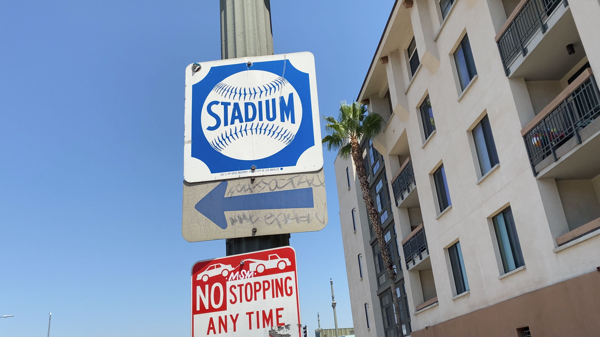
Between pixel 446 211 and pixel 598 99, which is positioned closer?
pixel 598 99

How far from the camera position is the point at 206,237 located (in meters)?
2.71

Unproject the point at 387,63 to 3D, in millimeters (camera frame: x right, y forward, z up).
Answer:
(4177, 22375, 4998)

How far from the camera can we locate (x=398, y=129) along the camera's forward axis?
22.0 metres

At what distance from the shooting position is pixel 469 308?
51.0 feet

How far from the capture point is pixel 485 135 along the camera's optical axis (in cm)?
1467

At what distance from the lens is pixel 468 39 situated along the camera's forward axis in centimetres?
1568

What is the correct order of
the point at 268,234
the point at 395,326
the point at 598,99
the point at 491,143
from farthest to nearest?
the point at 395,326, the point at 491,143, the point at 598,99, the point at 268,234

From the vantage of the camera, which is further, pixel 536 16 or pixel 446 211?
pixel 446 211

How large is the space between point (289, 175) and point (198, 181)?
0.55m

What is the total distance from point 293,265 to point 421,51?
1678 centimetres

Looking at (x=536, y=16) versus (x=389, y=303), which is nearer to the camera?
(x=536, y=16)

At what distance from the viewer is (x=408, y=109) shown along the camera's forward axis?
20.5 metres

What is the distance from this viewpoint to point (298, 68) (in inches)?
125

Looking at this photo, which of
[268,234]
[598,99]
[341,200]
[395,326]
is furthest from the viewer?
[341,200]

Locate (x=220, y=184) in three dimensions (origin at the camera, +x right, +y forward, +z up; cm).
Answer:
(-48, 283, -9)

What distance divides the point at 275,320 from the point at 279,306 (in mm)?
76

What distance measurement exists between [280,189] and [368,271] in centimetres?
2916

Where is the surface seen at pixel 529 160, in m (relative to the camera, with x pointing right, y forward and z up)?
(5.96, 12.20, 0.22)

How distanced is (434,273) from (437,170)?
3.97m

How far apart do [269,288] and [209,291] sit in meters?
0.33

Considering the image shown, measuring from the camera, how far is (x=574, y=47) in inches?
475

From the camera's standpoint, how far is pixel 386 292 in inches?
1122
